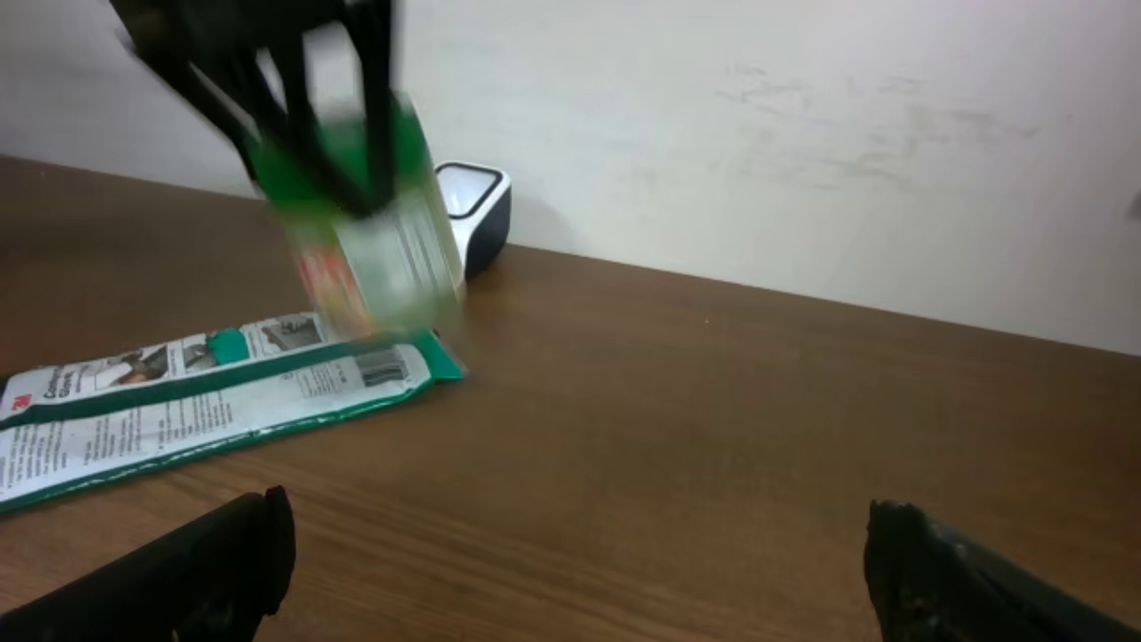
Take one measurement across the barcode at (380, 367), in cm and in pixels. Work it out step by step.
Physical span ~ 2.9 cm
Opposite edges: (360, 371), (404, 363)
Apparent span = sqrt((404 - 360)**2 + (371 - 363)**2) = 45 px
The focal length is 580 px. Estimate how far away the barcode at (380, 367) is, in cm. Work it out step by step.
Distance from the camera = focal length * physical span / apparent span = 580 * 2.9 / 45 = 37.4 cm
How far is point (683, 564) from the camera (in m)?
0.297
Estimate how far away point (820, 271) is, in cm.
58.9
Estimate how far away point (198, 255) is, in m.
0.567
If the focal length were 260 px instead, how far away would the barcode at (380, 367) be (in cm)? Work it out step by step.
Distance from the camera = focal length * physical span / apparent span = 260 * 2.9 / 45 = 16.8 cm
